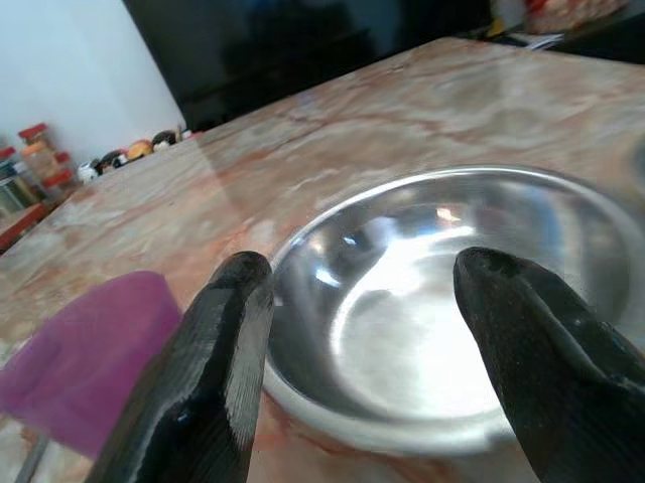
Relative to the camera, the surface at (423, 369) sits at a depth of 17.8 centimetres.
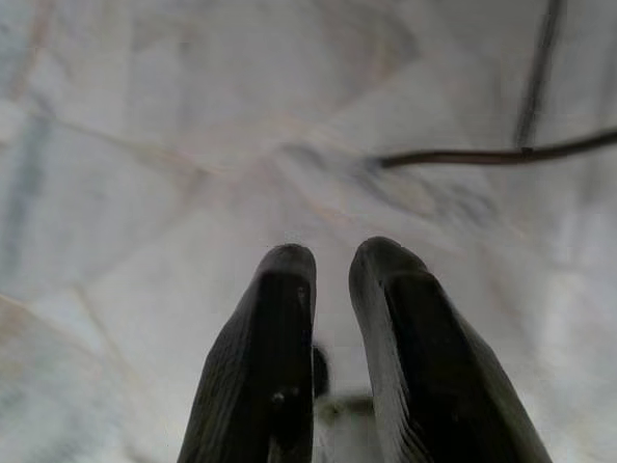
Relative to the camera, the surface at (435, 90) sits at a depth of 83.5 centimetres.
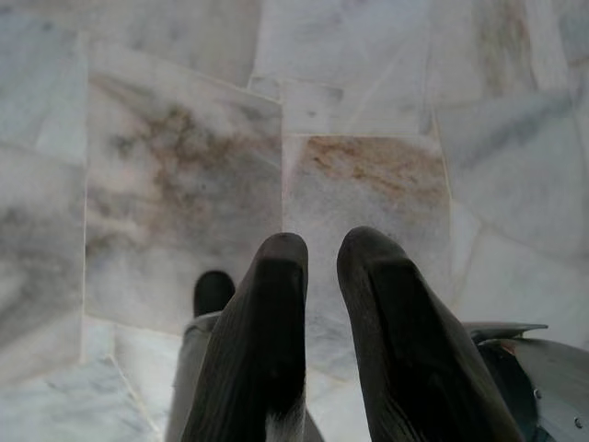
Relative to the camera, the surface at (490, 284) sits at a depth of 72.9 centimetres.
